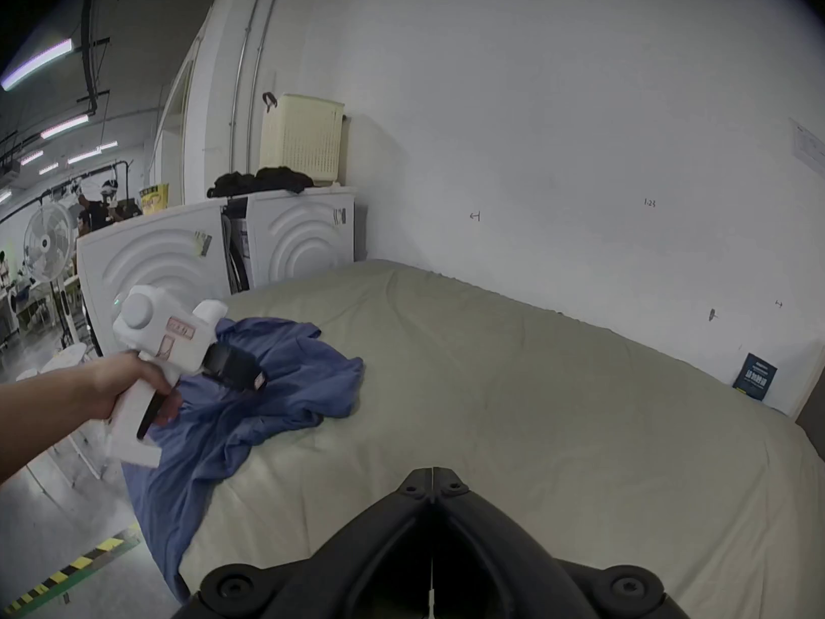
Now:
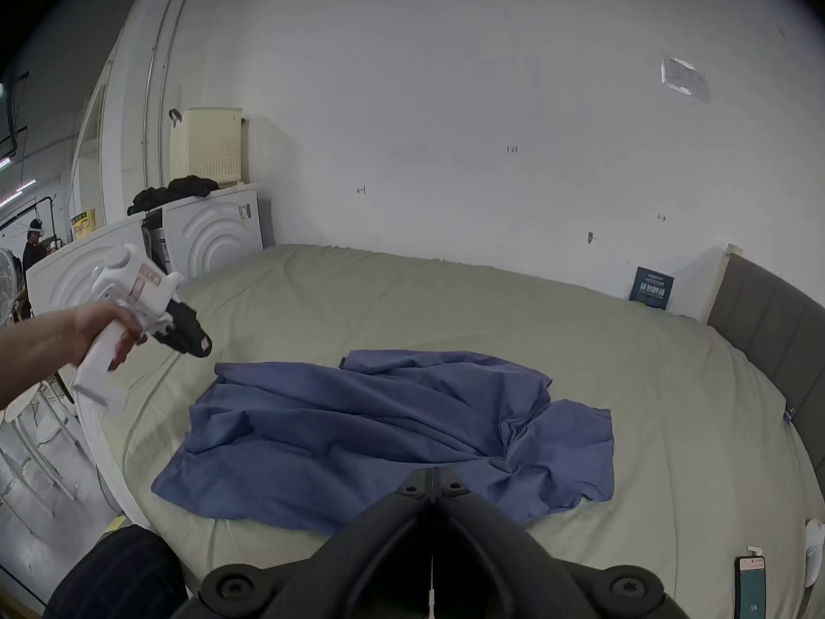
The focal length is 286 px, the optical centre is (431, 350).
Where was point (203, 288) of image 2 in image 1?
[288, 300]
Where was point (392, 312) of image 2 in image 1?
[530, 390]
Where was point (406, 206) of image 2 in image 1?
[525, 244]
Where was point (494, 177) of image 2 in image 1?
[626, 231]
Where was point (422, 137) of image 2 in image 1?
[553, 170]
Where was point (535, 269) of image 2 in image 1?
[651, 340]
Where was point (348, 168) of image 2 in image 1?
[462, 189]
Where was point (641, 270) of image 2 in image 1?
[750, 357]
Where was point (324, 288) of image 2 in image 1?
[441, 336]
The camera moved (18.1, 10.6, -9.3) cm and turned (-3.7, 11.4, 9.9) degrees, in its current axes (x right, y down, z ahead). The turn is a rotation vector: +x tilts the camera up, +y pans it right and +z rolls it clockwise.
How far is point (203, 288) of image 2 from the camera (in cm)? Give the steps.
Same point in image 1: (288, 300)
Lens distortion: too large to triangulate
Depth ≈ 77.5 cm
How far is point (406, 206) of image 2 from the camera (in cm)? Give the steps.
Same point in image 1: (525, 244)
Lens distortion: too large to triangulate
Depth ≈ 111.7 cm
